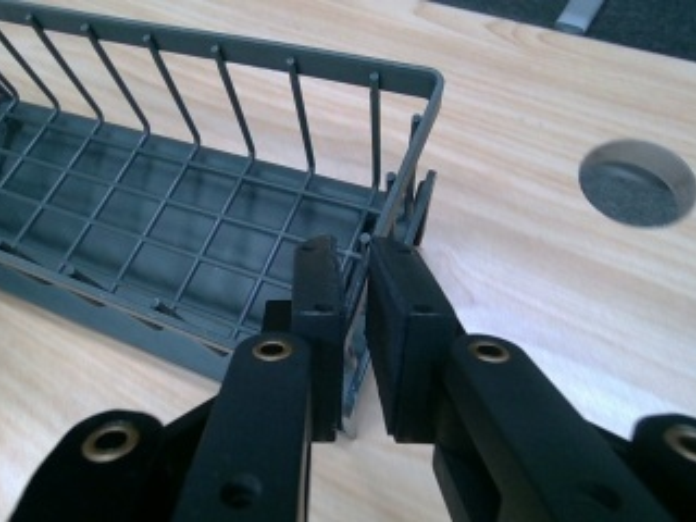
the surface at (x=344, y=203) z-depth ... 21.0 cm
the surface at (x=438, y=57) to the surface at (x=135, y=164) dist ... 18.0 cm
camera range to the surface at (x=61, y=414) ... 20.2 cm
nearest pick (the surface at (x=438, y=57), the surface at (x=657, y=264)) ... the surface at (x=657, y=264)
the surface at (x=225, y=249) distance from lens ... 20.9 cm
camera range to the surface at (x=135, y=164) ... 23.2 cm
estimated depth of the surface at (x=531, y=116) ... 25.4 cm
